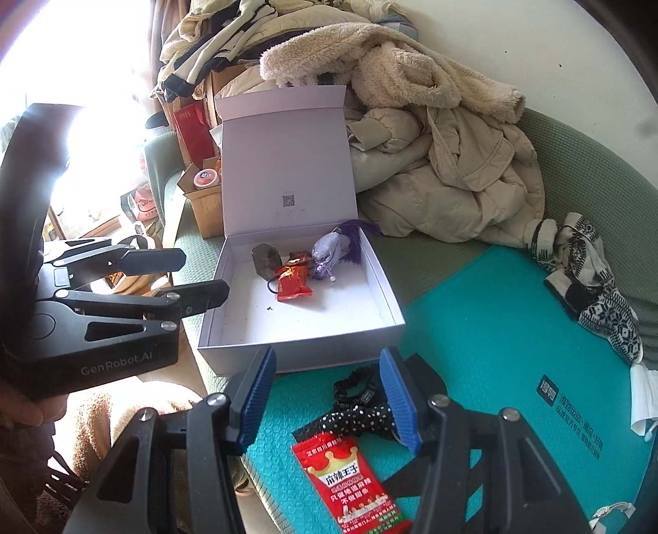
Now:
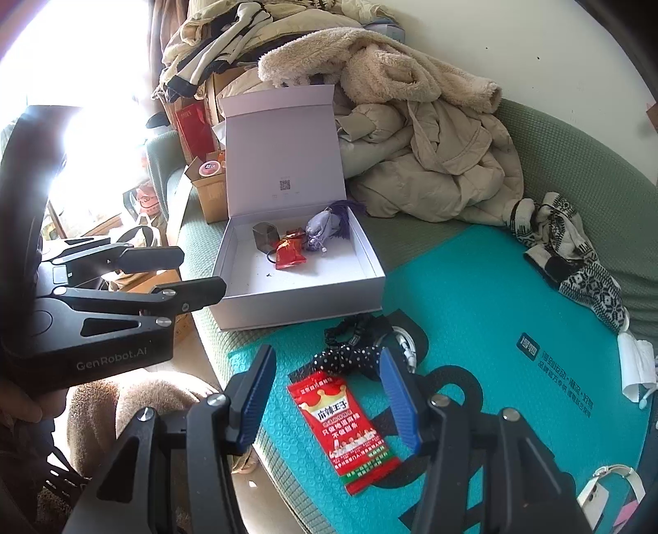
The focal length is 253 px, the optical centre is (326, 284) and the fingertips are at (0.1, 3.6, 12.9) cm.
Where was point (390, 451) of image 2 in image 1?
[401, 515]
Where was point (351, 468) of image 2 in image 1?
[359, 532]
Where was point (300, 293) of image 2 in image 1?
[307, 340]
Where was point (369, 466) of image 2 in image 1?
[378, 529]
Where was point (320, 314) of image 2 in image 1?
[329, 360]
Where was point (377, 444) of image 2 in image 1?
[388, 508]
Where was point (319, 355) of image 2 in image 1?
[328, 419]
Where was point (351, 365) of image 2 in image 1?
[364, 428]
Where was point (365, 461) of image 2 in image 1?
[375, 526]
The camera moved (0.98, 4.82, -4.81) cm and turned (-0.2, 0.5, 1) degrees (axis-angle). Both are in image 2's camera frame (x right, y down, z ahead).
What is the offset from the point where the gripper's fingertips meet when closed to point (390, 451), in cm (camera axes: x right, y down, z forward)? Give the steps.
Same point in image 1: (401, 515)
Lens distortion: too large to triangulate
Depth ≈ 19.9 cm
Right of the camera ≈ 6.1 cm
Down from the camera ≈ 16.2 cm
From the fingertips = (right, down, depth) − fingertips = (6.1, 16.2, 19.9) − (0.1, 3.6, 12.9) = (6.0, 12.6, 7.0) cm
If I closed now, would that point be between the fingertips? no
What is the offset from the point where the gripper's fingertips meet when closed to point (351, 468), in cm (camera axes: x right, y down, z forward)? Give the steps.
Same point in image 1: (359, 532)
Lens distortion: too large to triangulate
Depth ≈ 18.8 cm
Right of the camera ≈ 2.2 cm
Down from the camera ≈ 17.1 cm
From the fingertips = (right, down, depth) − fingertips = (2.2, 17.1, 18.8) − (0.1, 3.6, 12.9) = (2.1, 13.5, 5.9) cm
If I closed now, would that point be between the fingertips? no
